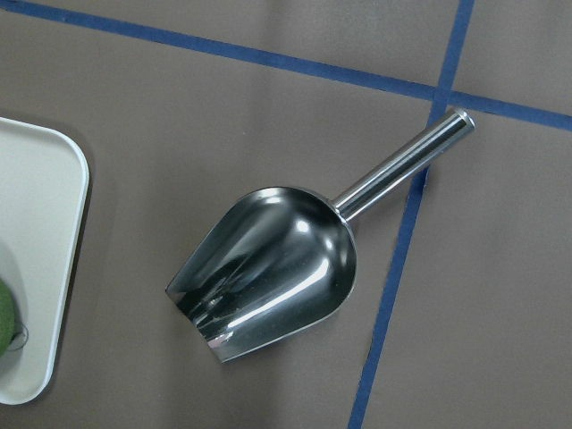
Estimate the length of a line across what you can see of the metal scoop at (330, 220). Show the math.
Actual span ≈ 23.0 cm
Edge pixels: (196, 327), (465, 113)
Apparent span = √((465 − 196)² + (327 − 113)²) = 344 px
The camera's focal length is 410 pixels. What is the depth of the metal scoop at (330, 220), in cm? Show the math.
Depth = focal length × actual span ÷ apparent span = 410 × 23.0 ÷ 344 = 27.4 cm
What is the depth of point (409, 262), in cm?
30.2
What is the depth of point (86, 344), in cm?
32.9
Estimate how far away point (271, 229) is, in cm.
27.5
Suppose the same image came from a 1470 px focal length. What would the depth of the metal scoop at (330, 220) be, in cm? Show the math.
Depth = focal length × actual span ÷ apparent span = 1470 × 23.0 ÷ 344 = 98.3 cm
